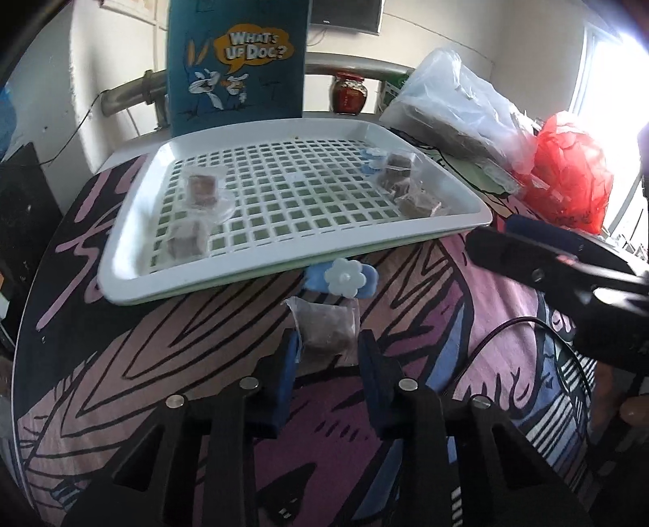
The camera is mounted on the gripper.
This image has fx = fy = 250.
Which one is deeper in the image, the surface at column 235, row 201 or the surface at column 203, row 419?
the surface at column 235, row 201
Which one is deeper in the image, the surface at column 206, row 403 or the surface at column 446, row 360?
the surface at column 446, row 360
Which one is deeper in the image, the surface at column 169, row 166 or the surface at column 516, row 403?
the surface at column 169, row 166
